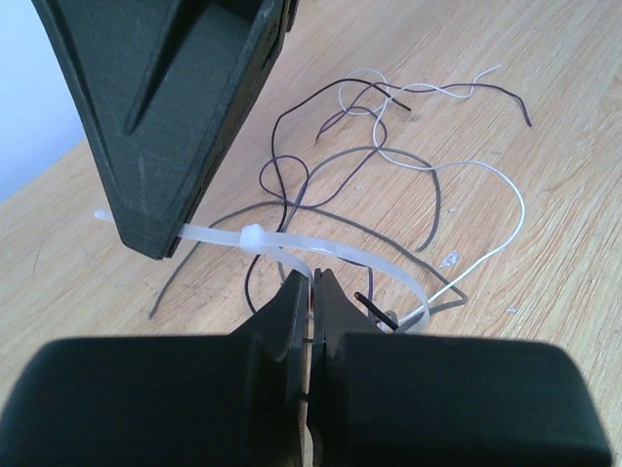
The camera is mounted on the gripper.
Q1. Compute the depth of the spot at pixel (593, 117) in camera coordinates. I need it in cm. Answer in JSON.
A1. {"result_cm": 32.0}

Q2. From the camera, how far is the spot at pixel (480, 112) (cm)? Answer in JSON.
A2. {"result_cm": 36.2}

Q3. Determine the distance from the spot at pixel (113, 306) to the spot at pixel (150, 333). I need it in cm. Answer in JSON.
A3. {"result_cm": 5.6}

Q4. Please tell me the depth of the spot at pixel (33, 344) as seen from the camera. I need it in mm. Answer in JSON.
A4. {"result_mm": 330}

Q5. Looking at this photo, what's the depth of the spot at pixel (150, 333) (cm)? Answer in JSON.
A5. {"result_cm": 30.4}

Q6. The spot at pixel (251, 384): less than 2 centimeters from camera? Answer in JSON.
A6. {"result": false}

